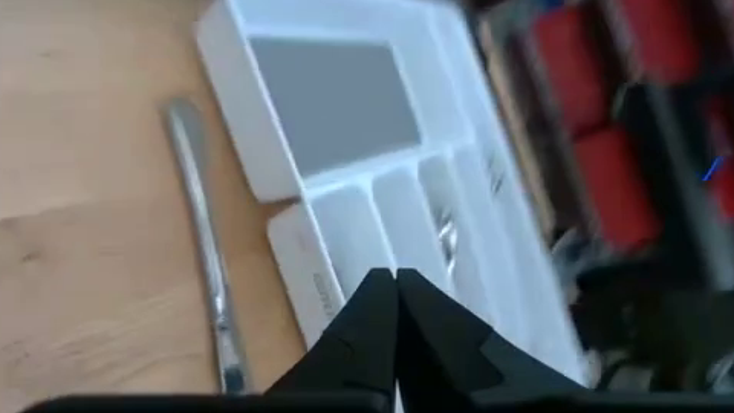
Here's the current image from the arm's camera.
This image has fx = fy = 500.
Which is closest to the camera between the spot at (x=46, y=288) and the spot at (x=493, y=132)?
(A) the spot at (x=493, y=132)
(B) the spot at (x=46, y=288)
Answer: B
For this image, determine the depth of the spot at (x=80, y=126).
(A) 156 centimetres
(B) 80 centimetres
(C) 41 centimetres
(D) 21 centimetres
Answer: D
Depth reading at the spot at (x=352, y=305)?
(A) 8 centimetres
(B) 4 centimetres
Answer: A
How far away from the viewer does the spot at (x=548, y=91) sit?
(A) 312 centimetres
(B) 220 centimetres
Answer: B
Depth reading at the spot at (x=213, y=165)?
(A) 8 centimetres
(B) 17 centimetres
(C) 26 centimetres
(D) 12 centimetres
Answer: C
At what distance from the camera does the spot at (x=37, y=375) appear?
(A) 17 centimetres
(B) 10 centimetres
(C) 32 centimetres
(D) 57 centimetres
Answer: A
